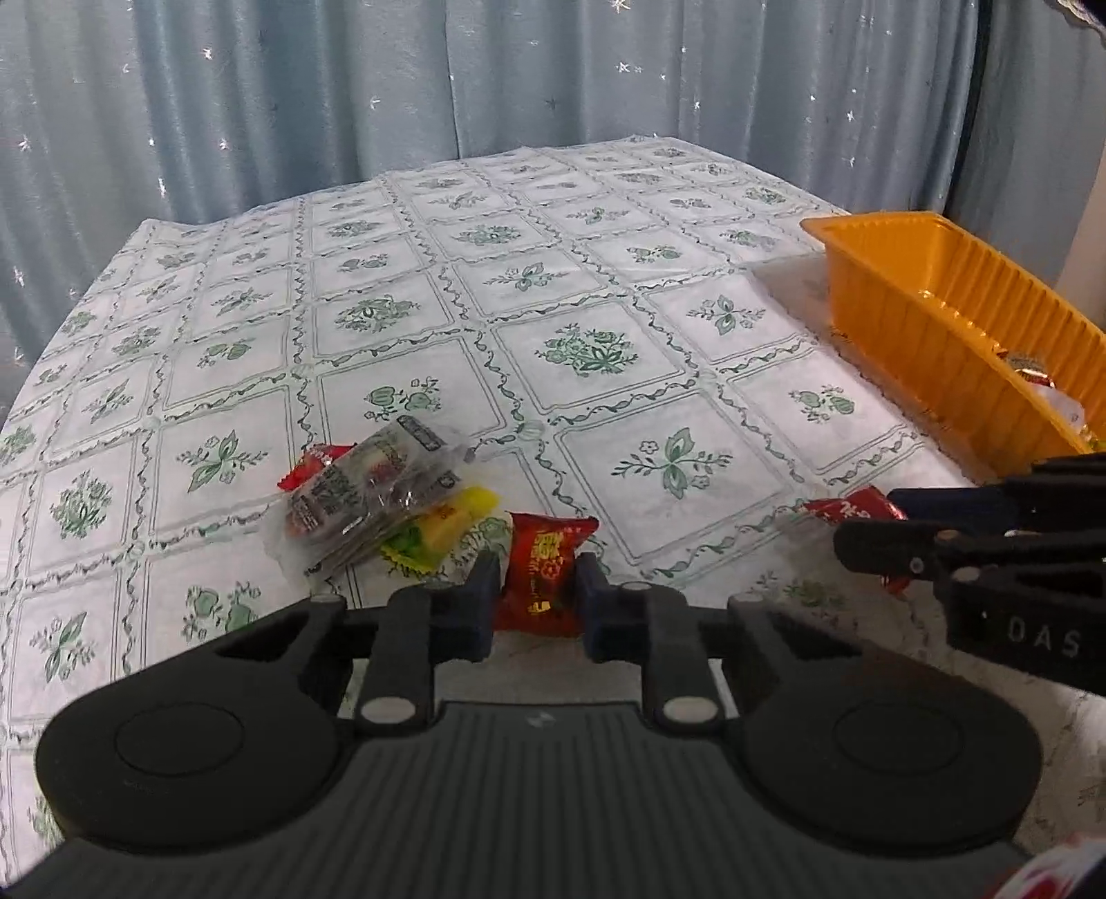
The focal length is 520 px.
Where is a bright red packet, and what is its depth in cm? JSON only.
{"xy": [536, 604], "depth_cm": 14.4}
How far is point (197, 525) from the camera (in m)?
0.197
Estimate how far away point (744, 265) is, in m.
0.347
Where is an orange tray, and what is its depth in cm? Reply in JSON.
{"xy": [896, 288], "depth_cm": 21.6}
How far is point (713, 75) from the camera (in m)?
0.694
